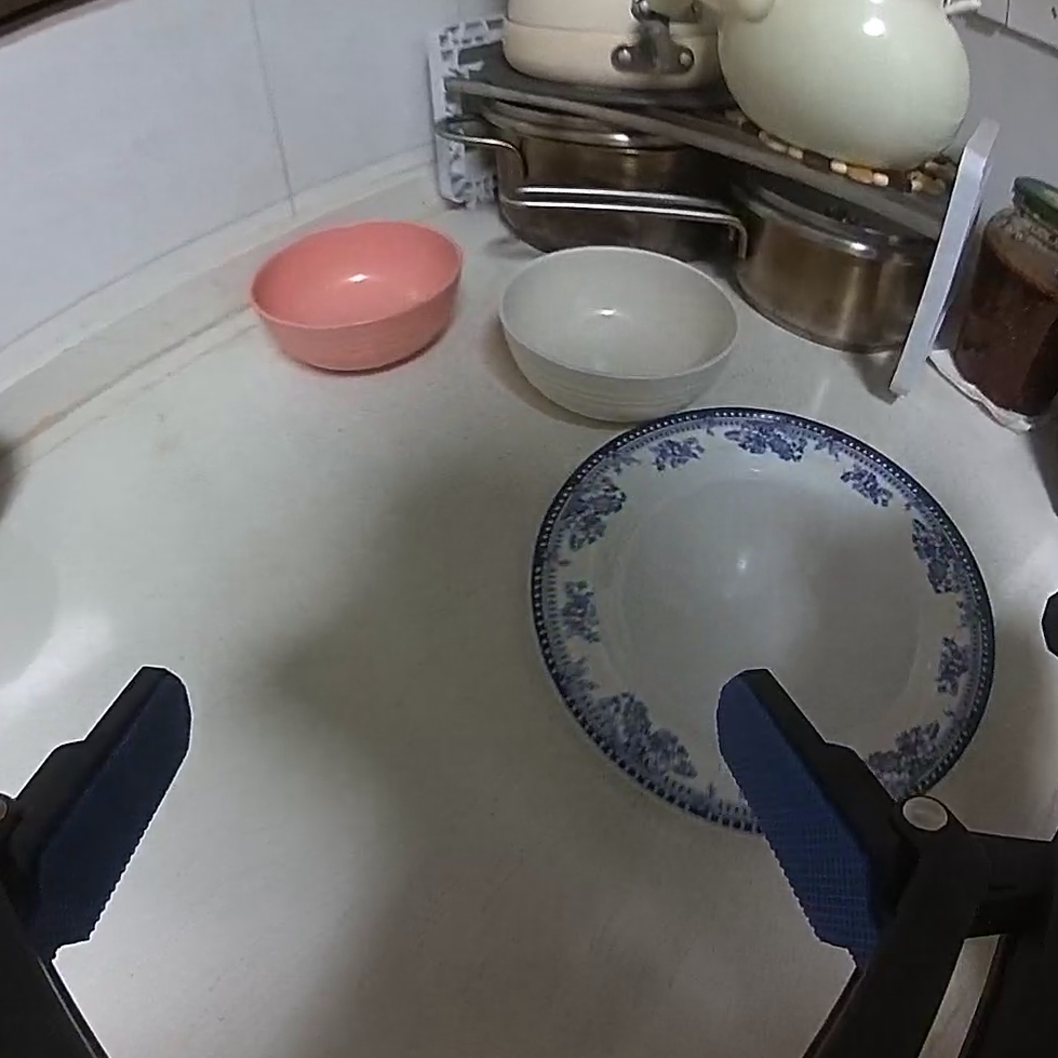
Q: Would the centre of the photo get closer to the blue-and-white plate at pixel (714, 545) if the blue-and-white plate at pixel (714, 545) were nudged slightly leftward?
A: Yes
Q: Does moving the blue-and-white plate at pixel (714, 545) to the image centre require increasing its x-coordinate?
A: No
